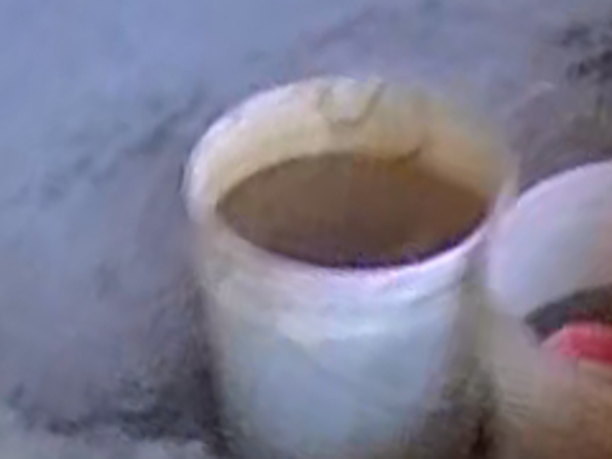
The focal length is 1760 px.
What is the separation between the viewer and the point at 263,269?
1663mm

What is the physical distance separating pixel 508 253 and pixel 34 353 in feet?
2.641

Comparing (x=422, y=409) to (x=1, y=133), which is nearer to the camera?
(x=422, y=409)

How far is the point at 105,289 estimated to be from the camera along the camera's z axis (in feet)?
7.691

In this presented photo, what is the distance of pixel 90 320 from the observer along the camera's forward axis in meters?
2.298

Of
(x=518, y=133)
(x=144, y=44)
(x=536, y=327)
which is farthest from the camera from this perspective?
(x=144, y=44)

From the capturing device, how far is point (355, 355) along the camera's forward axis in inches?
66.61

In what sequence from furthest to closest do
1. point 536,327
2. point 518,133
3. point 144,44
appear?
1. point 144,44
2. point 518,133
3. point 536,327

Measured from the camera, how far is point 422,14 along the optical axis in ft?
9.115

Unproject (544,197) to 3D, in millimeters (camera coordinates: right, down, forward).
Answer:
(220, -30, 1627)

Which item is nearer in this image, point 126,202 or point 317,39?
point 126,202

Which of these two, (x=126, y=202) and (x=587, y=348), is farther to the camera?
(x=126, y=202)

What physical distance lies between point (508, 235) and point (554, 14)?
115.0 cm

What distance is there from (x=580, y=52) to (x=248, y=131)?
815mm

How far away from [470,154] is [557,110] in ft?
2.172

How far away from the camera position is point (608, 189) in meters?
1.632

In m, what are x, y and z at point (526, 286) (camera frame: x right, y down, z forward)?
(0.206, 0.053, 1.640)

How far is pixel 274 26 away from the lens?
2.782m

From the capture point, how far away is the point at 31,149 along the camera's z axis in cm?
247.9

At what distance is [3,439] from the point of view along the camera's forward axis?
5.320 ft

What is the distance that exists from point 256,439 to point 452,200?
0.311 metres

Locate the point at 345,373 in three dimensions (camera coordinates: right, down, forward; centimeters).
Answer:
(3.8, 13.9, 169.5)

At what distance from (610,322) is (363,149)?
30.6 cm
